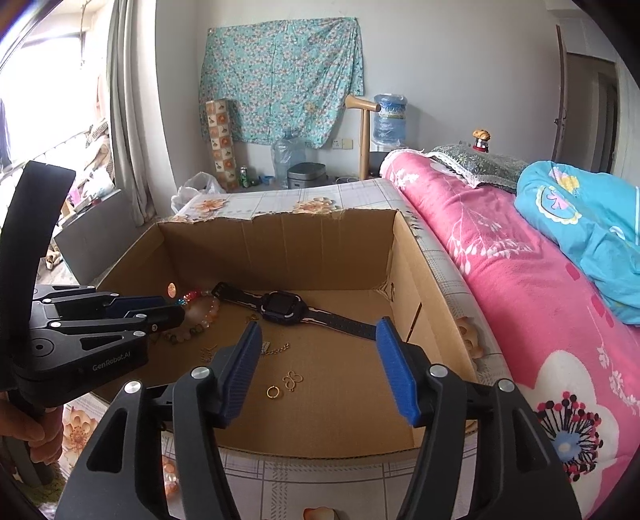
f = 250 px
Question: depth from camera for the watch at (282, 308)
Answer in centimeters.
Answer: 28.0 centimeters

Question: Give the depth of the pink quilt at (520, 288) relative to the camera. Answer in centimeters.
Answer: 24.9 centimeters

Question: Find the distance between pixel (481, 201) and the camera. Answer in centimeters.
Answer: 47.3 centimeters

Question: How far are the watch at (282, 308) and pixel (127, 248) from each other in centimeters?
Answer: 159.9 centimeters

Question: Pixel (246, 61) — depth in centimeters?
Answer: 142.2 centimeters

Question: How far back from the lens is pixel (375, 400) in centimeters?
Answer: 20.1 centimeters

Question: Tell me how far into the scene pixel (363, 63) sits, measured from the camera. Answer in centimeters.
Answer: 142.5 centimeters

